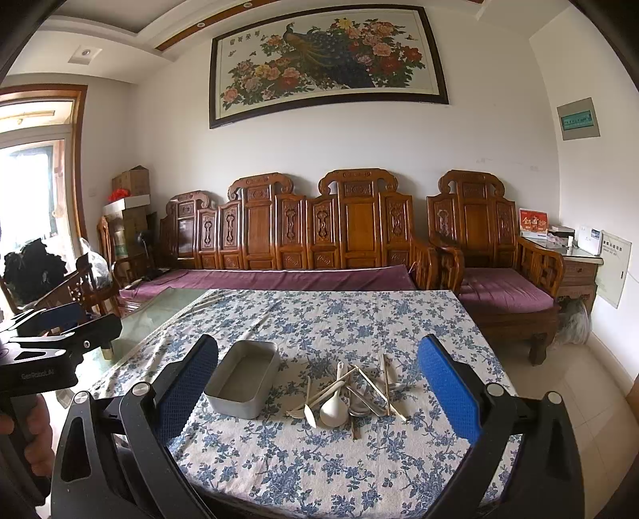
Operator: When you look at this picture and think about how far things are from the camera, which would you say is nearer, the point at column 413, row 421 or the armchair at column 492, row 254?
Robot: the point at column 413, row 421
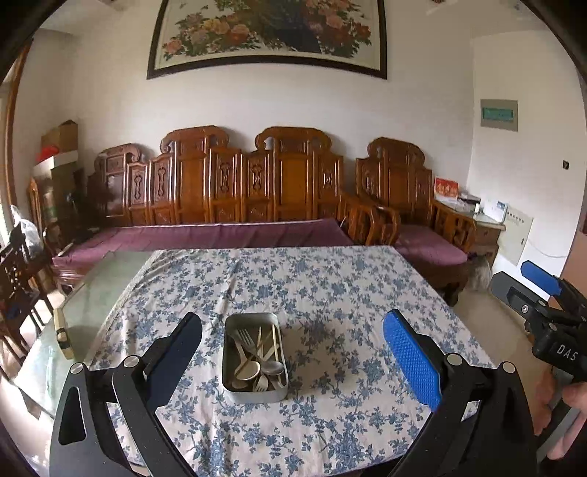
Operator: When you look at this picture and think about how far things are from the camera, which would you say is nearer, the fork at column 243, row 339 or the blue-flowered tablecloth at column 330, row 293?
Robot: the fork
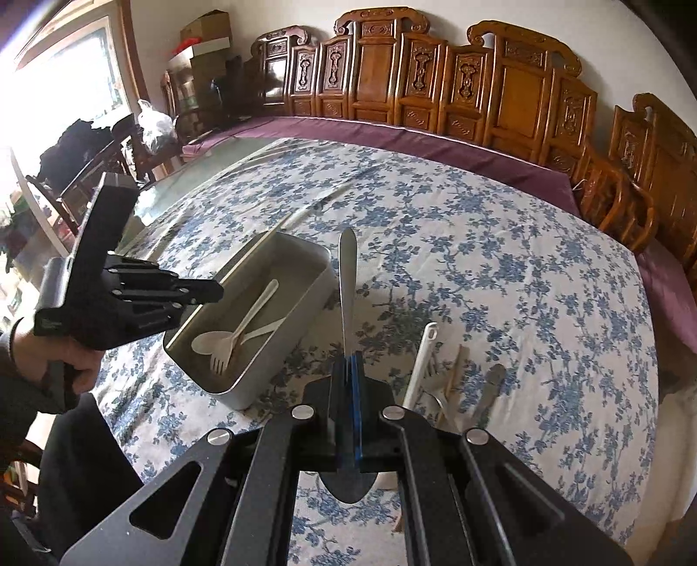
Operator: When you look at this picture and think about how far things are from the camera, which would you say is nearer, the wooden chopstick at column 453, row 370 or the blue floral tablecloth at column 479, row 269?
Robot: the wooden chopstick
